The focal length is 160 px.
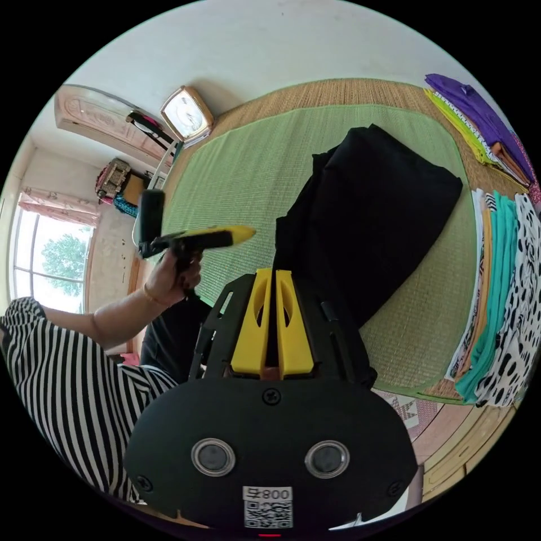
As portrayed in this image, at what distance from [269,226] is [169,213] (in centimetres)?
63.1

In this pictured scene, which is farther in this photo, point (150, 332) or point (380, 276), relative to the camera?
point (150, 332)

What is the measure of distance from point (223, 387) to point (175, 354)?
1.510ft

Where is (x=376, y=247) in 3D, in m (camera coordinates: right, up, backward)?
(0.160, 0.041, -0.211)

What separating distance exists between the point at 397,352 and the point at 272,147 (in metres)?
0.585

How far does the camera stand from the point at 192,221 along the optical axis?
1.750 feet

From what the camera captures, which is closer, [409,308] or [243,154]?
[409,308]

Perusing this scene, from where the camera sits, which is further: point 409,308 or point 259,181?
point 259,181

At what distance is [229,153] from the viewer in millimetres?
497

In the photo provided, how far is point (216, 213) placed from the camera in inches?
18.21

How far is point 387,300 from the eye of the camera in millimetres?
217

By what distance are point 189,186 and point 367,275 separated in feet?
2.568

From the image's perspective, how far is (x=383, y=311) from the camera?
218 mm

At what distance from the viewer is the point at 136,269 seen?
2357 mm

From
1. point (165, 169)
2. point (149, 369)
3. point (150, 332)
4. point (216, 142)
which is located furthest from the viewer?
point (165, 169)

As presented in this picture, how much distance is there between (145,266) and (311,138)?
2906 mm

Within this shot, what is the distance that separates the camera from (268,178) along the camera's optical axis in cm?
37.8

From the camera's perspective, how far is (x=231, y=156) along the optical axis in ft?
1.582

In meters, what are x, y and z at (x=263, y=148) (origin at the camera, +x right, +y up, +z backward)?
(-0.027, 0.398, -0.407)

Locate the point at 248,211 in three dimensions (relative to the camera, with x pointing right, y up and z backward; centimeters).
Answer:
(-6.3, 16.6, -39.5)

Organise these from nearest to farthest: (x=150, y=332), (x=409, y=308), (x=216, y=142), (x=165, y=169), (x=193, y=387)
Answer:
(x=193, y=387) < (x=409, y=308) < (x=150, y=332) < (x=216, y=142) < (x=165, y=169)

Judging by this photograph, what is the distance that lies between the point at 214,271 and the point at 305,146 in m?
0.425

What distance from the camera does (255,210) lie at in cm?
38.3
